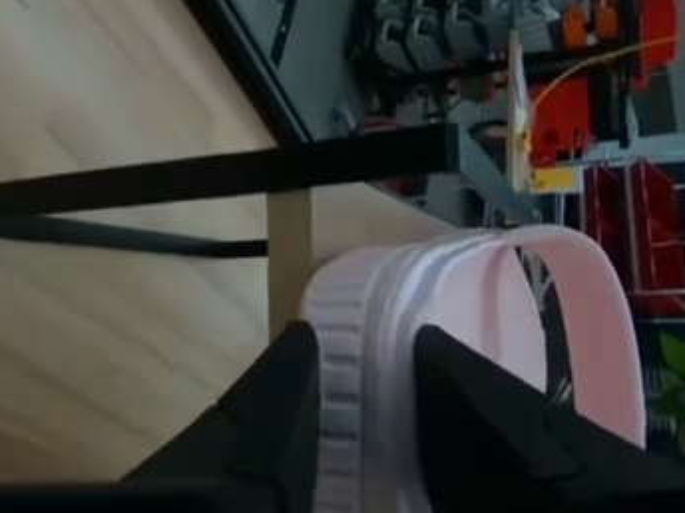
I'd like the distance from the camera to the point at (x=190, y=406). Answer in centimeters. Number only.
34.8
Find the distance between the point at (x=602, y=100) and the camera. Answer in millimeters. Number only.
2931
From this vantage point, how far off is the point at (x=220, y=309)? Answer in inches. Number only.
15.1
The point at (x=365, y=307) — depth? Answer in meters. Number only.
0.104
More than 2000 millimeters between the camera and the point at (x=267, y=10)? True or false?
true
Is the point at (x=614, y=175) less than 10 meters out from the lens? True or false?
true
